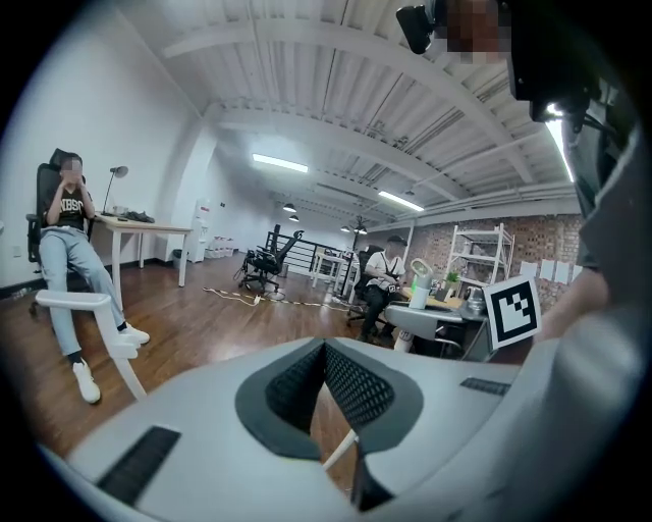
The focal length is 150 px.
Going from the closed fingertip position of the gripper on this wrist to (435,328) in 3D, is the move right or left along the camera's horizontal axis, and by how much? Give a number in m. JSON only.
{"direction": "right", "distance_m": 0.122}

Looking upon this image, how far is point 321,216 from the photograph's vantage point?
558.9cm

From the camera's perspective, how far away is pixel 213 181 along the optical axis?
296.8 centimetres

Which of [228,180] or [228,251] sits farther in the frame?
[228,251]

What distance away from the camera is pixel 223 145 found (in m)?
2.705

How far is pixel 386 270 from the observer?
1850 millimetres

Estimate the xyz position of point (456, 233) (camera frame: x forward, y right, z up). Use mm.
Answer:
(2649, 2750, 489)

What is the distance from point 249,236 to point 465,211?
6.990 metres

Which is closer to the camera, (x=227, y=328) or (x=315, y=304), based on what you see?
(x=227, y=328)

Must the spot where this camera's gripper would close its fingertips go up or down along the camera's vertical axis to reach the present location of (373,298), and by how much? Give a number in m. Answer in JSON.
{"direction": "down", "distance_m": 0.453}

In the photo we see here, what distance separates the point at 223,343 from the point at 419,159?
4154 mm

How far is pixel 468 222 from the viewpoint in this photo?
9.730 feet

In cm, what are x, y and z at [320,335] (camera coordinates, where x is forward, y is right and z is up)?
(164.2, -6.9, -90.4)

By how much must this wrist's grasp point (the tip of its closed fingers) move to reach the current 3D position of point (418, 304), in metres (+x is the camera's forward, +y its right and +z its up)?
(0.086, 0.124, -0.014)

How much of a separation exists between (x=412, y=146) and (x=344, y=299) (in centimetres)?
333.0

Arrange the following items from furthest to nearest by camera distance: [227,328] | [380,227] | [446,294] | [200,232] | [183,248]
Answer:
[380,227], [200,232], [183,248], [227,328], [446,294]

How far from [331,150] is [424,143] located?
1.970 m

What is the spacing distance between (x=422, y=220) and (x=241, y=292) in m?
5.429

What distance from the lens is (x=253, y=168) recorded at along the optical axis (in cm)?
456.3

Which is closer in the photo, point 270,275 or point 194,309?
point 194,309

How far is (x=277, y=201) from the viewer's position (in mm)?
5374

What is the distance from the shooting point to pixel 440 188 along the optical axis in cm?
267.3

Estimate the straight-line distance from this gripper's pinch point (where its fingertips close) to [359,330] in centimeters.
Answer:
214.2

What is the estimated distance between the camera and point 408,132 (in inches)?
77.04

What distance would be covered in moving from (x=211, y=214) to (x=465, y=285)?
632.7 centimetres

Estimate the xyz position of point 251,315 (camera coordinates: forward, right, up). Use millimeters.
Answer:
(1653, -894, -695)

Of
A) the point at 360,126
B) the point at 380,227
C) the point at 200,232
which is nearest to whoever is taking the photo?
the point at 360,126
